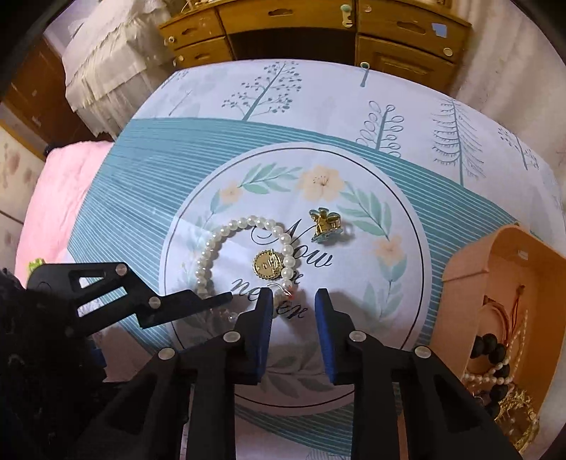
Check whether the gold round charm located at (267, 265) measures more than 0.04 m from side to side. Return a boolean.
false
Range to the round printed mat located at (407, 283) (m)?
I'd say 0.138 m.
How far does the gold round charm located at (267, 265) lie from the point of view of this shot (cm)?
Somewhere near 15.4 cm.
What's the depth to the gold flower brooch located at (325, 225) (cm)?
Roughly 14.6 cm from the viewpoint.
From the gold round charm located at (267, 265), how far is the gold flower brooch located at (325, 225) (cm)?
Looks like 5.1 cm.
